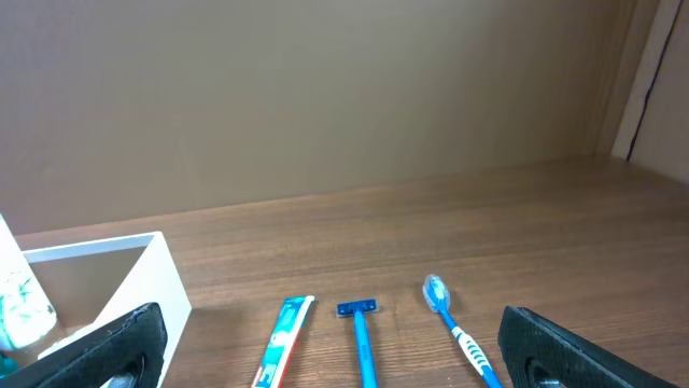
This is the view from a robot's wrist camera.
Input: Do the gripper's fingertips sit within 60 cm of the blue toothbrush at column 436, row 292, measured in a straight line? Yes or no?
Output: Yes
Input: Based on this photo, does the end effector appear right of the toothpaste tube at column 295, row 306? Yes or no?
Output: Yes
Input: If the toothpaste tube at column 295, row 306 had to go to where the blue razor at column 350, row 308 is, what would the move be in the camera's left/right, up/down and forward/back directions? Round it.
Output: Right: 6 cm, down: 0 cm, back: 0 cm
